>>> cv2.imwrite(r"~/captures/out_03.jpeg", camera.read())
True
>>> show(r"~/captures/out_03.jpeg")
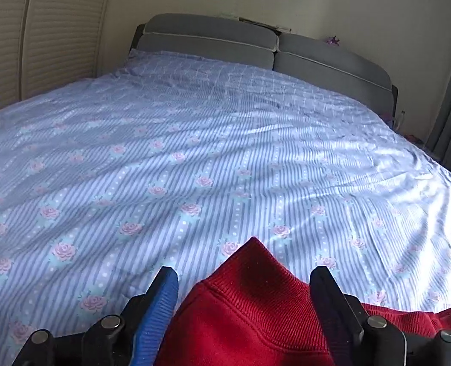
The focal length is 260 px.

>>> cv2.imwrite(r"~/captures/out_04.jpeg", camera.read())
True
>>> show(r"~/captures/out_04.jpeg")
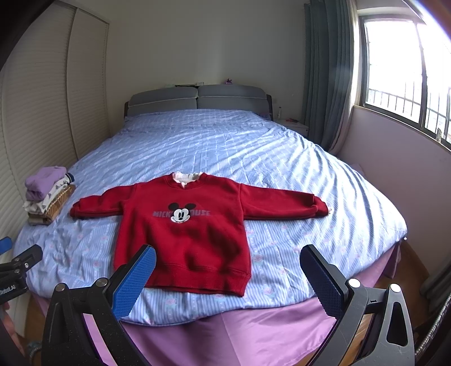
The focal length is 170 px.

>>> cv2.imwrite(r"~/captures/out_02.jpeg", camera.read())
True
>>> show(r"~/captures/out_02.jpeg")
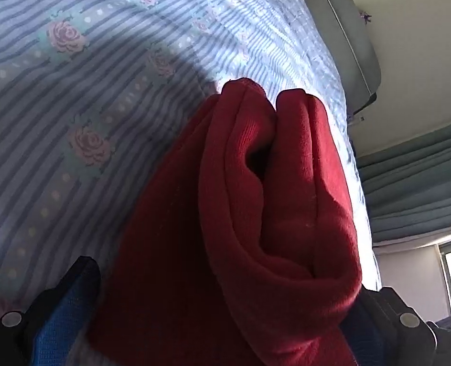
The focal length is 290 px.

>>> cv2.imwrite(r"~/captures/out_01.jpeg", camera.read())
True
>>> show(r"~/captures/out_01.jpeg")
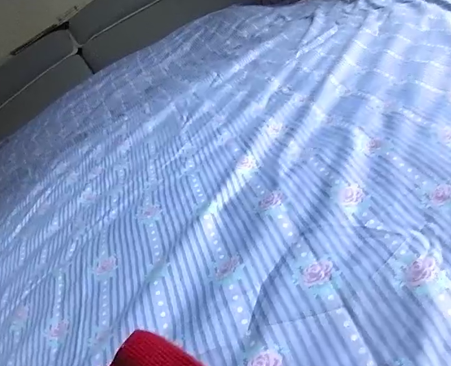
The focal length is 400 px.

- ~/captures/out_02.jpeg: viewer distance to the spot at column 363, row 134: 230 cm
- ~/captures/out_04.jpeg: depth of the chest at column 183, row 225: 44 cm
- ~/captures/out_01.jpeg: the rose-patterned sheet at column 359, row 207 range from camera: 26 cm
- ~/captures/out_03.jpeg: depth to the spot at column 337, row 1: 149 cm
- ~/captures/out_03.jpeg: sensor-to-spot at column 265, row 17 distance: 162 cm
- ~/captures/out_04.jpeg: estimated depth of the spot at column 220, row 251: 39 cm
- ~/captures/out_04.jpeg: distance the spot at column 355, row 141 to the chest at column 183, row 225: 186 cm
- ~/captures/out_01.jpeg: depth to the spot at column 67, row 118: 119 cm
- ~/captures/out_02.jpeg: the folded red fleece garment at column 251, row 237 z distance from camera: 9 cm
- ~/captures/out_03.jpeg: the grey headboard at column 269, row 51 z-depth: 151 cm
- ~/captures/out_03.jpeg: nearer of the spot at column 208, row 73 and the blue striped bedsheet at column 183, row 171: The blue striped bedsheet at column 183, row 171
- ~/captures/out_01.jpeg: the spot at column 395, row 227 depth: 23 cm
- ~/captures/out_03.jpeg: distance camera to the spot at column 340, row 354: 6 cm
